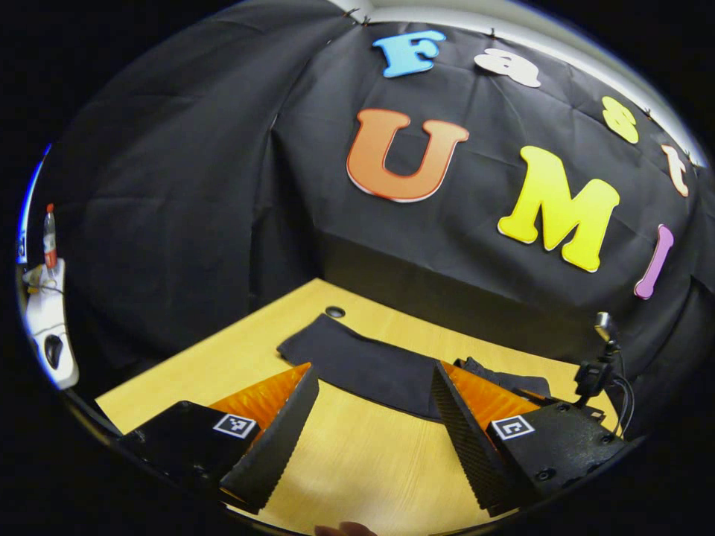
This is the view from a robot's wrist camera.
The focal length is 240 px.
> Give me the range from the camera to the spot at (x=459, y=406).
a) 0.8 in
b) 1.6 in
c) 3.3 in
c
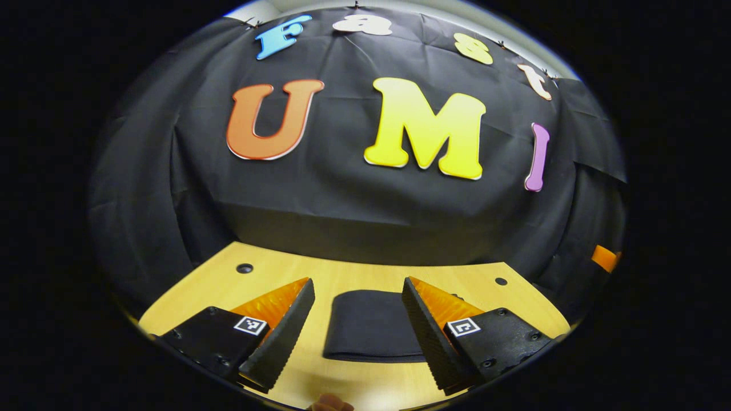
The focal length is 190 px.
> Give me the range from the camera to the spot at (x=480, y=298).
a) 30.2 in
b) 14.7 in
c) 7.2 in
b
